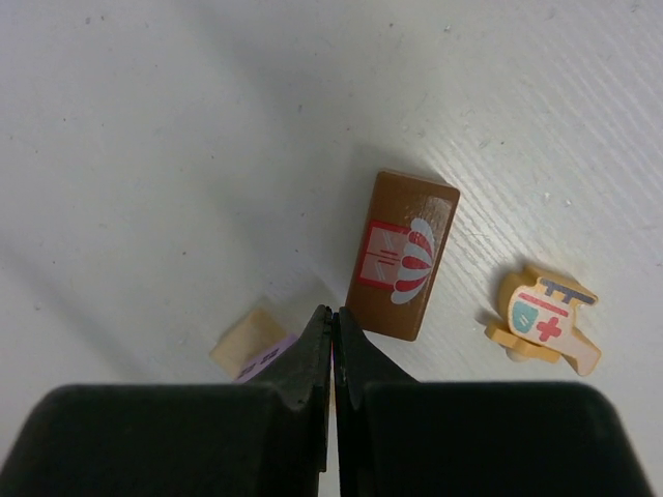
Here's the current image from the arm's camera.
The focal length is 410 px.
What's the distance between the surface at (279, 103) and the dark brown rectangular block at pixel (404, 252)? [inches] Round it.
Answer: I get 3 inches.
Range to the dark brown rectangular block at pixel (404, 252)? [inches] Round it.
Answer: 6 inches.
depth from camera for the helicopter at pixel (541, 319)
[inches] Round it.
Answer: 6 inches or so.
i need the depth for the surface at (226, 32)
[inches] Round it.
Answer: It's roughly 6 inches from the lens.
